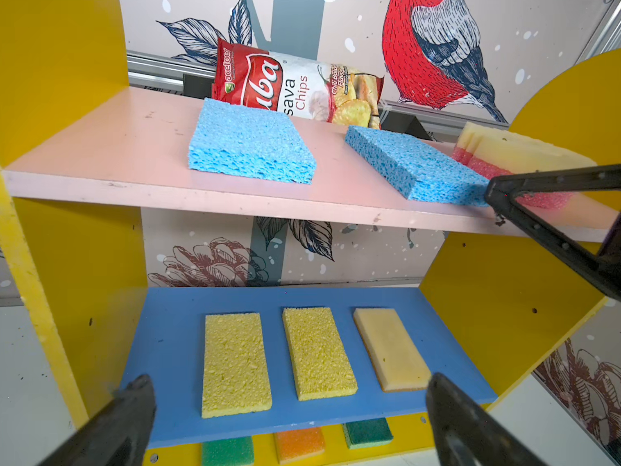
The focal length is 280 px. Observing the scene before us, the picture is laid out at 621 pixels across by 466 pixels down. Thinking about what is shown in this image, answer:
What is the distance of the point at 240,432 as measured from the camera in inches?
11.61

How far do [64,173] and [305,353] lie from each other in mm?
325

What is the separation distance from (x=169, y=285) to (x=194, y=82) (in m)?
0.425

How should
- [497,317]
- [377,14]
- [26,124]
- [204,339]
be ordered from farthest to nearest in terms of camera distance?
[377,14], [497,317], [204,339], [26,124]

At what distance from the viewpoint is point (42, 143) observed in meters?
0.136

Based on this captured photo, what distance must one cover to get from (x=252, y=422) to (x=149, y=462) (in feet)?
0.589

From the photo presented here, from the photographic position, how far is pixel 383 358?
0.391 metres

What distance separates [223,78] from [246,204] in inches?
11.58

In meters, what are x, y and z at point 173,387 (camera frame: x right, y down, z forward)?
(-0.160, 0.166, 0.309)

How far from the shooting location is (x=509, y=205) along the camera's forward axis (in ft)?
0.585

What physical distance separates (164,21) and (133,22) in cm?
4.2

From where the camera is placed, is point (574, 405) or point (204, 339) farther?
point (574, 405)

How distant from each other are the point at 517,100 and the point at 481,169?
0.533 m

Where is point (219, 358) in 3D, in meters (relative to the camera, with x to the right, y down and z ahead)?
(-0.113, 0.144, 0.334)

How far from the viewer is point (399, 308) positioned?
51.0 cm

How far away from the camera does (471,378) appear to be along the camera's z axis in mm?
426

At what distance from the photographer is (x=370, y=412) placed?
348 mm

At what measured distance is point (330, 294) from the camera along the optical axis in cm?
49.4

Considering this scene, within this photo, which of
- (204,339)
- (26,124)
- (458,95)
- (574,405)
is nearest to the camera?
(26,124)

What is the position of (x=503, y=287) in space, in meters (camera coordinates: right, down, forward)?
(0.269, 0.071, 0.414)

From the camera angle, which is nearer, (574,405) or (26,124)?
(26,124)

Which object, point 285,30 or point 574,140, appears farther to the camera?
point 285,30

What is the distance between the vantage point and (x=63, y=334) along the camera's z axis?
0.170 metres
